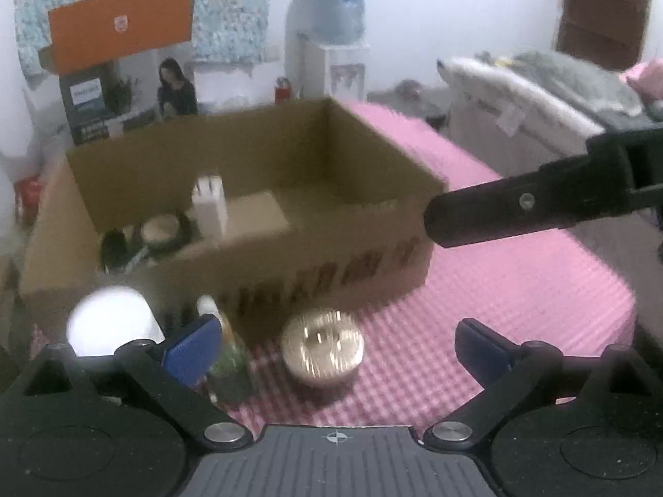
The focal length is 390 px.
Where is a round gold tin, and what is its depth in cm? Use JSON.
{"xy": [322, 347], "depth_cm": 25.1}
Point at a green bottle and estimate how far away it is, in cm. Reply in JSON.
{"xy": [230, 365], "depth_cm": 22.5}
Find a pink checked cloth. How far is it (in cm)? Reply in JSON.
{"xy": [517, 293], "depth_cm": 35.5}
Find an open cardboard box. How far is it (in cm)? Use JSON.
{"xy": [312, 262], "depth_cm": 26.6}
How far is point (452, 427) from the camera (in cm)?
6.4
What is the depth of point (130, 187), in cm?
37.5
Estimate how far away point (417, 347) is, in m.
0.307
